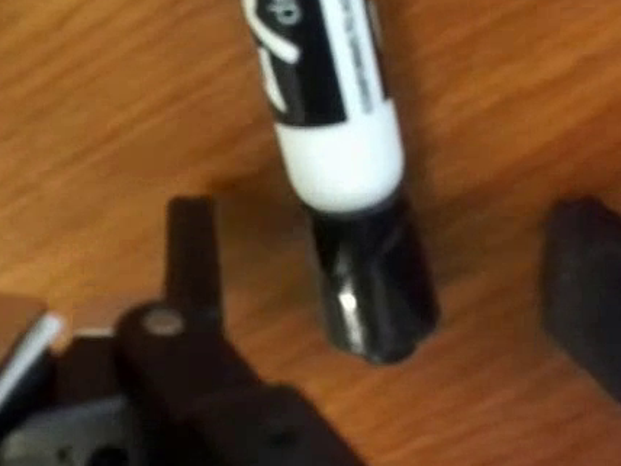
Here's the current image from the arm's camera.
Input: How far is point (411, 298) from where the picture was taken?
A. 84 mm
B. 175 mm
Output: B.
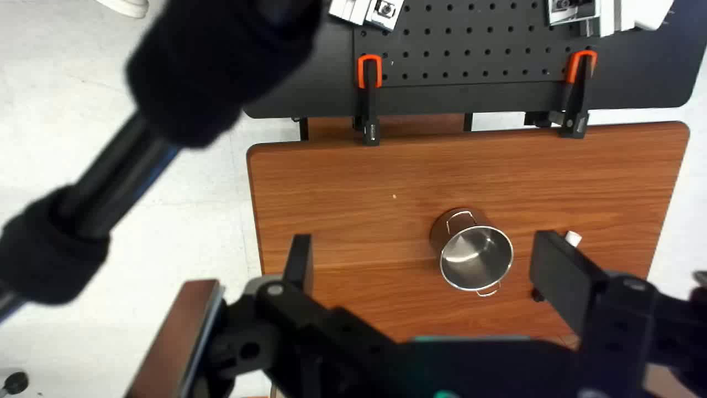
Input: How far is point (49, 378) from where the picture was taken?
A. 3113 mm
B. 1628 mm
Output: B.
